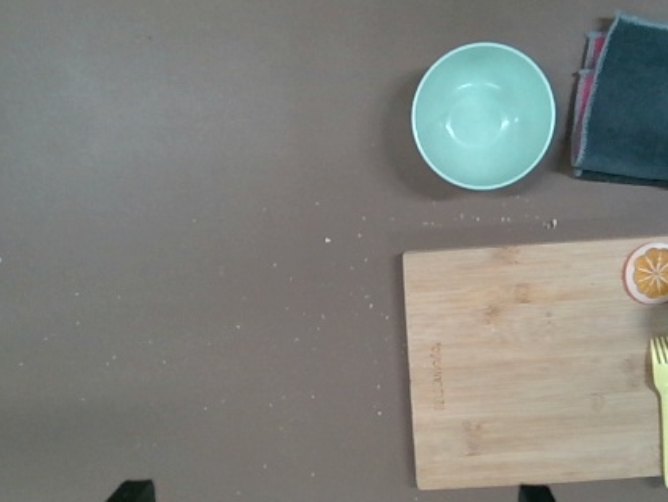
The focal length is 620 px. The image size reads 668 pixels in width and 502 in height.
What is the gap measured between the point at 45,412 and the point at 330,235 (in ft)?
1.127

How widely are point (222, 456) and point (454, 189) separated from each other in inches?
13.89

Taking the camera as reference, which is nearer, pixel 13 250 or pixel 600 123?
pixel 600 123

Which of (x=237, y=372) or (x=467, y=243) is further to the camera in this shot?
(x=237, y=372)

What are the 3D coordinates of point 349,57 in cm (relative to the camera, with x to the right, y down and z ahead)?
(1.5, -17.5, 56.6)

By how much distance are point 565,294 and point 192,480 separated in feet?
1.366

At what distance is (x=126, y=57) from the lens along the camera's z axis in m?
0.587

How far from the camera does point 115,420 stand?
24.86 inches

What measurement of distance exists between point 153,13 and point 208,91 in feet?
0.277

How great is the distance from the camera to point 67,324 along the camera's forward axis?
0.624m

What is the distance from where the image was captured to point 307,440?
0.614m

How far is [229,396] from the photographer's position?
617mm

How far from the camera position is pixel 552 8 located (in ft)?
1.782

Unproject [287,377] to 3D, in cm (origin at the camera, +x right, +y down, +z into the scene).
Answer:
(-4.5, 12.5, 60.8)

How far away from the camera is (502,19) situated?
549 mm

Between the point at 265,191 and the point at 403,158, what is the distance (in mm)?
133

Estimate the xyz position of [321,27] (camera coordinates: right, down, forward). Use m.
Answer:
(-0.011, -0.202, 0.566)

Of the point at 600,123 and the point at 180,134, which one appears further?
the point at 180,134

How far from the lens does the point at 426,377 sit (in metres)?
0.580

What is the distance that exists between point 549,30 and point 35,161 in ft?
1.619

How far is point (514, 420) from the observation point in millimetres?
576
